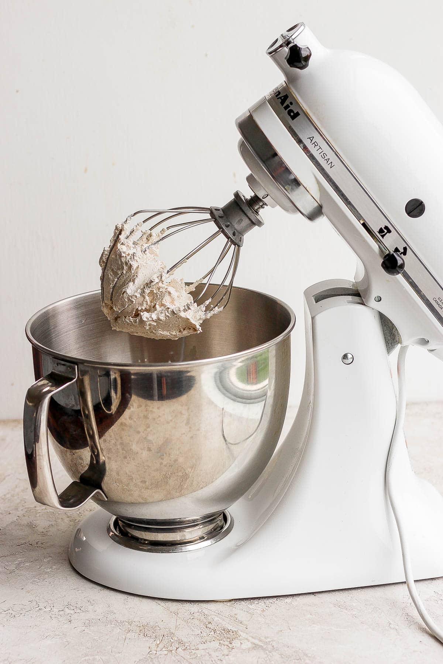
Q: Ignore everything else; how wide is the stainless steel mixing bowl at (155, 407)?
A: About 22.7 centimetres.
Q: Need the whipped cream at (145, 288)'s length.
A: About 10.6 centimetres.
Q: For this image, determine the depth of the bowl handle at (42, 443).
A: About 85.9 centimetres.
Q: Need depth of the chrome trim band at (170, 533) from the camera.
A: About 94.2 centimetres.
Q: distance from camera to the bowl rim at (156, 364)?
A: About 83.2 centimetres.
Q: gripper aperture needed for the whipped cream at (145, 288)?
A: About 6.8 centimetres.
